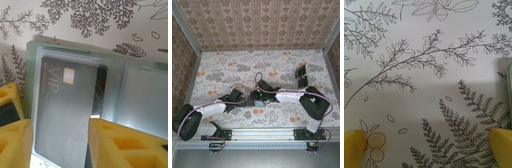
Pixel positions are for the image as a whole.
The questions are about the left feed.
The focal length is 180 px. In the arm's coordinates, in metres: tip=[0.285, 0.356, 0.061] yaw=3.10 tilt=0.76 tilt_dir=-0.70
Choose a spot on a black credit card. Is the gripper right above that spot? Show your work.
Black credit card: pixel (61, 109)
Spot straight below the gripper: (90, 110)
Error right in the picture ≈ -0.024 m
Error up in the picture ≈ -0.003 m
Picture right, in the arm's axes = (cos(yaw), sin(yaw)) = (cos(3.10), sin(3.10)) = (-0.999, 0.042)
Picture up, in the arm's axes = (-sin(yaw), cos(yaw)) = (-0.042, -0.999)
Move = error right × picture right + error up × picture up = -0.024 × (-0.999, 0.042) + (-0.003) × (-0.042, -0.999) = (0.024, 0.002) m
New position = tip + move = (0.285, 0.356) + (0.024, 0.002) = (0.309, 0.358) m
Distance to move = √(0.024² + 0.002²) = 0.024 m
Lined up (within 0.02 m)? 0.024 ≥ 0.02, so no
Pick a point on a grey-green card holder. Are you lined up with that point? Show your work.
Grey-green card holder: pixel (31, 69)
Spot straight below the gripper: (90, 110)
Error right in the picture ≈ -0.065 m
Error up in the picture ≈ 0.026 m
Picture right, in the arm's axes = (cos(yaw), sin(yaw)) = (cos(3.10), sin(3.10)) = (-0.999, 0.042)
Picture up, in the arm's axes = (-sin(yaw), cos(yaw)) = (-0.042, -0.999)
Move = error right × picture right + error up × picture up = -0.065 × (-0.999, 0.042) + 0.026 × (-0.042, -0.999) = (0.064, -0.029) m
New position = tip + move = (0.285, 0.356) + (0.064, -0.029) = (0.349, 0.327) m
Distance to move = √(0.064² + (-0.029)²) = 0.070 m
Lined up (within 0.02 m)? 0.070 ≥ 0.02, so no
